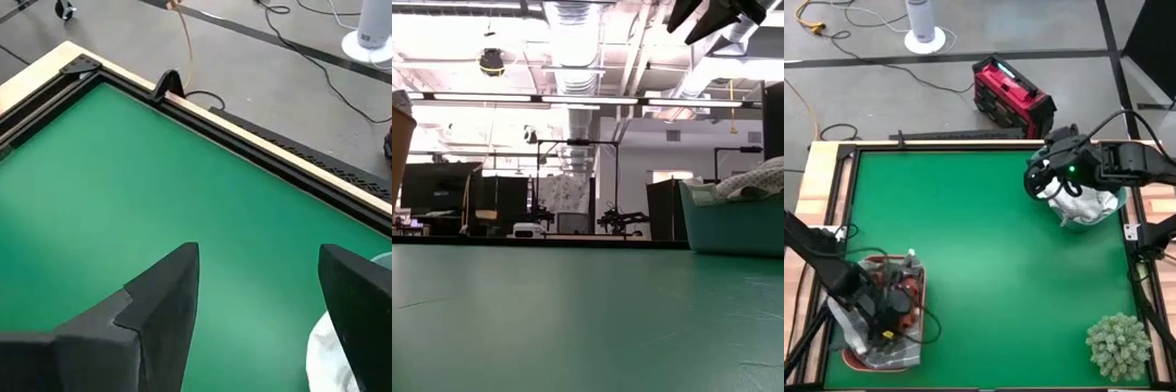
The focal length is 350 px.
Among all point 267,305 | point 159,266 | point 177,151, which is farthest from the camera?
point 177,151

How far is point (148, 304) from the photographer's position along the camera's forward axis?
0.068 metres

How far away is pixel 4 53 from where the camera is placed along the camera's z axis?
239.1 centimetres

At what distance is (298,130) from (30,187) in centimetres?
130.9

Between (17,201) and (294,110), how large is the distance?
142.5cm

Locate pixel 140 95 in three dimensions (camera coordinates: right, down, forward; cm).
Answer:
(-9.5, -17.8, 63.7)

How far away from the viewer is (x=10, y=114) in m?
0.663

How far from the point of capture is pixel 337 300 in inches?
3.65

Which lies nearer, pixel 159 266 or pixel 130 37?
pixel 159 266

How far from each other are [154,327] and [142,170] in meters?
0.501

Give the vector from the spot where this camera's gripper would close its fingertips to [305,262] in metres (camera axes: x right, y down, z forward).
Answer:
(0.113, 0.063, 0.314)

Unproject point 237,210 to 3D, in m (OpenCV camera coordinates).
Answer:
(0.058, 0.020, 0.480)

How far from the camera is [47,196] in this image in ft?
1.843

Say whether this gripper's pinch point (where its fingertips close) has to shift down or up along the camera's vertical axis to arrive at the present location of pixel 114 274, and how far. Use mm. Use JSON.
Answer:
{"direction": "down", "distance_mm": 82}

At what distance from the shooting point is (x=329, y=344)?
287 mm

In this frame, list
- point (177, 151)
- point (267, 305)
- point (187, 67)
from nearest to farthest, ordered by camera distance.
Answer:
point (267, 305), point (177, 151), point (187, 67)

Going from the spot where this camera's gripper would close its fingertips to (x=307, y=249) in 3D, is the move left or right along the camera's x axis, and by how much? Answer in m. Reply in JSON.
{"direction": "right", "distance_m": 0.118}

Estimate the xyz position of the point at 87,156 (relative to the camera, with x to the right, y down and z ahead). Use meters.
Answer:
(-0.174, -0.065, 0.594)

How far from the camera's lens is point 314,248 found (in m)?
0.428

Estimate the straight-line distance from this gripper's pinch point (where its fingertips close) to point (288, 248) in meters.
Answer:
0.345

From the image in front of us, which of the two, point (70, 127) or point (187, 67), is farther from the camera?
point (187, 67)

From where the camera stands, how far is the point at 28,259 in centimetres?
50.3

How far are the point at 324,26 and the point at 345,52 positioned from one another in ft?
0.911

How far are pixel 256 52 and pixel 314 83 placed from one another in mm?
413

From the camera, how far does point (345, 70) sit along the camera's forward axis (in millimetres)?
1793

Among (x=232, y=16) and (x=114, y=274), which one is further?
(x=232, y=16)

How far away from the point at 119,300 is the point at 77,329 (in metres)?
0.012
